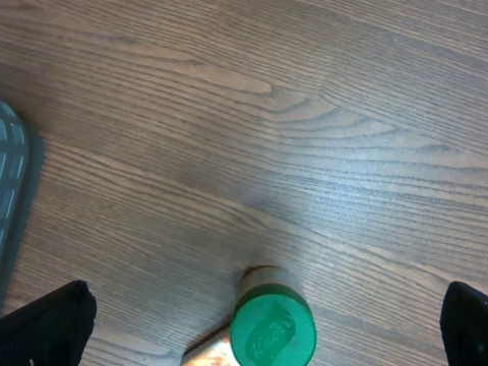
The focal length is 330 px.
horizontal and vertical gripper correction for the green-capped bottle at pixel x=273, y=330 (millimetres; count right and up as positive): 15, -132
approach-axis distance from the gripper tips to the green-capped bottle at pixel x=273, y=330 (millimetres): 100
